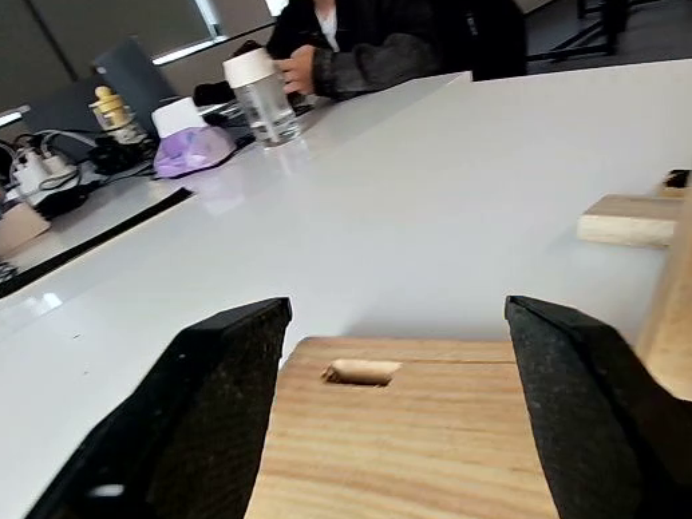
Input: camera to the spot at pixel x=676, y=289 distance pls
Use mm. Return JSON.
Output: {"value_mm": 120}
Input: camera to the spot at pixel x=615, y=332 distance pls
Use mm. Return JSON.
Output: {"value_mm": 65}
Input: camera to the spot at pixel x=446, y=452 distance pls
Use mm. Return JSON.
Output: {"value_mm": 148}
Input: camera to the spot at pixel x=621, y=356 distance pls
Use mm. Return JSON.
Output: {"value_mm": 60}
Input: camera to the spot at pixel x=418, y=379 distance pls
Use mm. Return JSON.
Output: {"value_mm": 180}
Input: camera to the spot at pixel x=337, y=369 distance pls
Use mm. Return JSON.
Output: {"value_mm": 208}
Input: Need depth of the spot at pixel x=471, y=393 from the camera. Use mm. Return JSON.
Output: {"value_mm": 164}
